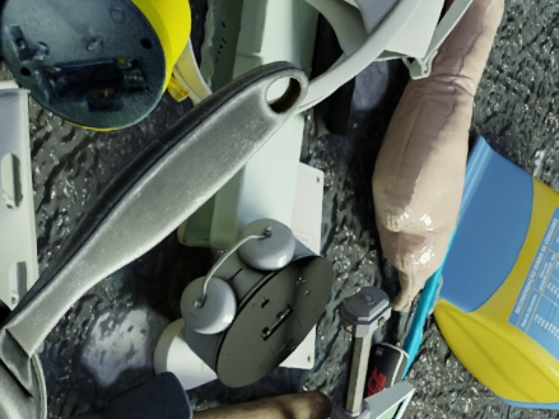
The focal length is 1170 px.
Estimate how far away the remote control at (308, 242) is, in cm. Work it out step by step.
Opposite edges: (310, 166), (298, 369)
Real span parallel to the image plane ≈ 13.4 cm
Span in pixels = √((310 - 298)² + (369 - 166)²) = 203 px
Distance from the camera = focal length · real span / span in pixels = 1170 · 13.4 / 203 = 77.2 cm
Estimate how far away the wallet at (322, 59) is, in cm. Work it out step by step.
Opposite edges: (322, 16), (331, 134)
Real span parallel to the image plane ≈ 7.5 cm
Span in pixels = √((331 - 322)² + (134 - 16)²) = 118 px
Distance from the camera = focal length · real span / span in pixels = 1170 · 7.5 / 118 = 74.4 cm
